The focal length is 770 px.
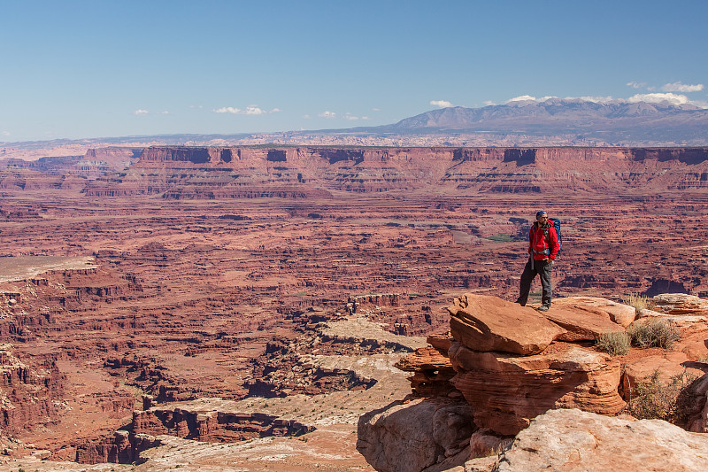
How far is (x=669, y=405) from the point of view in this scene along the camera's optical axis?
13977 mm

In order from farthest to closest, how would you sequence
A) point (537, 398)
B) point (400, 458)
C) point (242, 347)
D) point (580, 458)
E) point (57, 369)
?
point (242, 347) → point (57, 369) → point (400, 458) → point (537, 398) → point (580, 458)

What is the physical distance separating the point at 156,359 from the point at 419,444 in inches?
2224

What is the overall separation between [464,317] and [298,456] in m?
20.3

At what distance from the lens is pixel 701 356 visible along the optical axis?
635 inches

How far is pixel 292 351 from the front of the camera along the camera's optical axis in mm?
62031

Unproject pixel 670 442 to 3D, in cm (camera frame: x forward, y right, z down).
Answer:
(1066, 440, 287)

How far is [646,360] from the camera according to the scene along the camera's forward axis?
15852 millimetres

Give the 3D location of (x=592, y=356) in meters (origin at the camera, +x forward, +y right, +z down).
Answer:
(14.59, 4.54, 2.29)

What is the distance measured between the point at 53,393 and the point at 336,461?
3223 centimetres

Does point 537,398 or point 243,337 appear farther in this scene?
point 243,337

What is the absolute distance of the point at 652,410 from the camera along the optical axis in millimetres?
13945

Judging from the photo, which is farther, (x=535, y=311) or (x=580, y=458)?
(x=535, y=311)

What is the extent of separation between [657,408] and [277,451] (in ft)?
79.9

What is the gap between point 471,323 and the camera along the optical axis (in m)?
15.6

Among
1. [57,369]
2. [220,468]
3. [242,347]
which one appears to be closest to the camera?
[220,468]

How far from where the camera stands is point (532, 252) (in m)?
17.5

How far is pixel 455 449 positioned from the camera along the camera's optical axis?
16172 mm

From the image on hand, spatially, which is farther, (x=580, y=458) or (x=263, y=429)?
(x=263, y=429)

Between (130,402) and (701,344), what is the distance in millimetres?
47607

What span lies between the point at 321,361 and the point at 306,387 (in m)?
4.34

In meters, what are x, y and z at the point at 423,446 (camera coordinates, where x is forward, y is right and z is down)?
(16.89, 1.53, 4.65)

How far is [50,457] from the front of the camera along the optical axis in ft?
151
